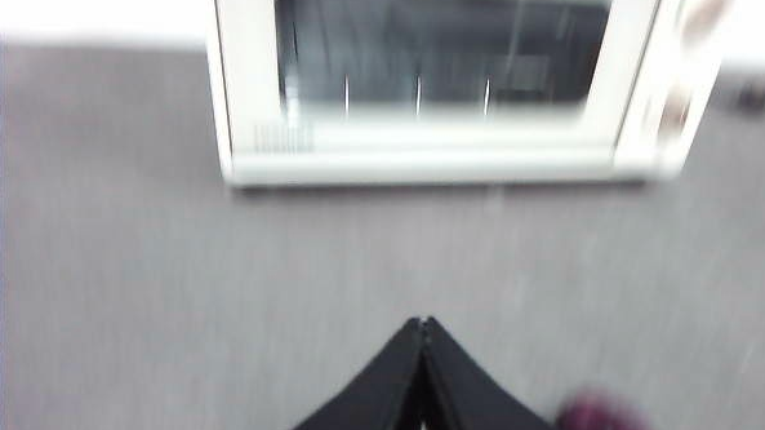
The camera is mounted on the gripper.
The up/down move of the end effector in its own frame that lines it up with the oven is 3.9 centimeters up.
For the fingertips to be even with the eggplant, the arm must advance 14.0 centimeters.
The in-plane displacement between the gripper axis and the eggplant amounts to 9.3 centimeters right and 13.1 centimeters down.
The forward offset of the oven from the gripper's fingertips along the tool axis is 30.5 centimeters.
